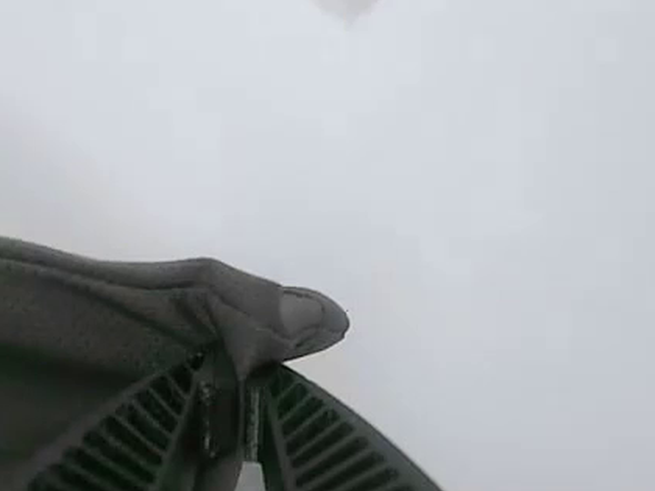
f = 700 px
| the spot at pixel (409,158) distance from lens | 43 cm |
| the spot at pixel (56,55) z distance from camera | 42 cm |
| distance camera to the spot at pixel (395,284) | 49 cm |
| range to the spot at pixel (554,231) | 45 cm |
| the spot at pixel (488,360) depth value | 52 cm |
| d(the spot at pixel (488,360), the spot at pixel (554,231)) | 12 cm |
